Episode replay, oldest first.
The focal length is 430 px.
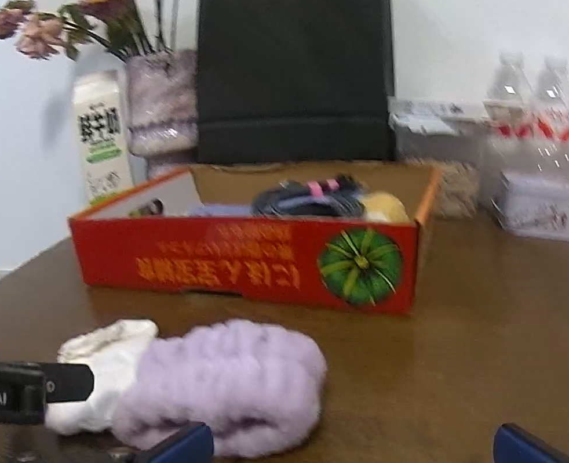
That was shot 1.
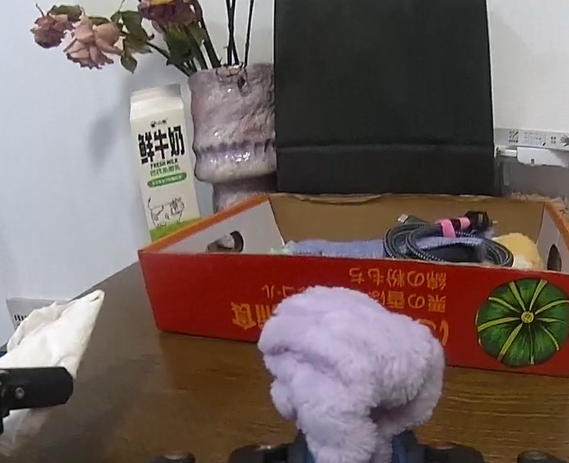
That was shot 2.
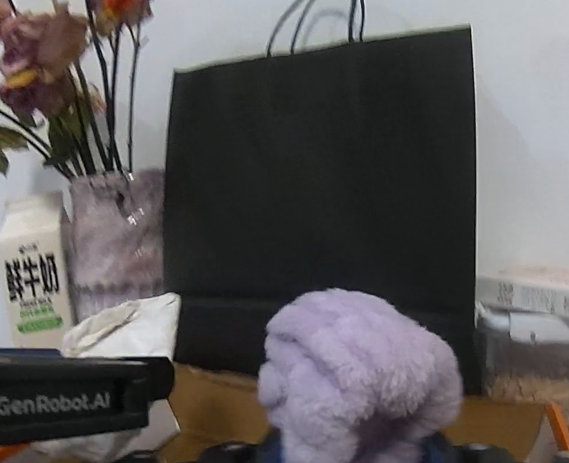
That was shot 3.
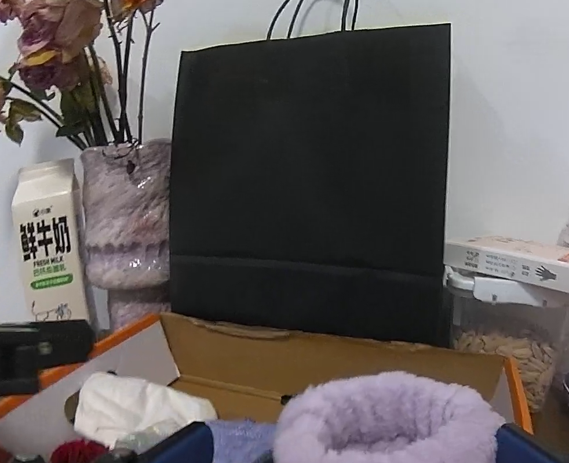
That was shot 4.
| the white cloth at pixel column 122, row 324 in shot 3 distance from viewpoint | 0.211 m |
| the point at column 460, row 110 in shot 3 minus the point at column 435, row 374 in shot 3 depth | 0.153 m |
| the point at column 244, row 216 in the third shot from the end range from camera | 0.474 m |
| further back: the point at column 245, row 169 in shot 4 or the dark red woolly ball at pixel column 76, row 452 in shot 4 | the point at column 245, row 169 in shot 4 |
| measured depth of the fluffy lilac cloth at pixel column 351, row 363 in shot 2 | 0.095 m |
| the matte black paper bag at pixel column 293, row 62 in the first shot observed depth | 0.501 m |
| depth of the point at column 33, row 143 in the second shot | 0.860 m |
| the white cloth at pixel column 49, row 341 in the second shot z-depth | 0.202 m |
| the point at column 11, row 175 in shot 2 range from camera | 0.922 m |
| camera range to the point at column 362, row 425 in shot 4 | 0.139 m |
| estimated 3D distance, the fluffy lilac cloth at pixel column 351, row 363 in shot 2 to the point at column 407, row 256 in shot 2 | 0.176 m |
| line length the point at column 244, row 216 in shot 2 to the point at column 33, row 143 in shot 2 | 0.694 m |
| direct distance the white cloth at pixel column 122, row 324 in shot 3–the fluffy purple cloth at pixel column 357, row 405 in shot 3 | 0.157 m |
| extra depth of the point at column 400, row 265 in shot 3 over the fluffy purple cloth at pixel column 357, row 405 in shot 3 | 0.188 m |
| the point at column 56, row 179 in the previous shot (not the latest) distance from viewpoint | 0.562 m |
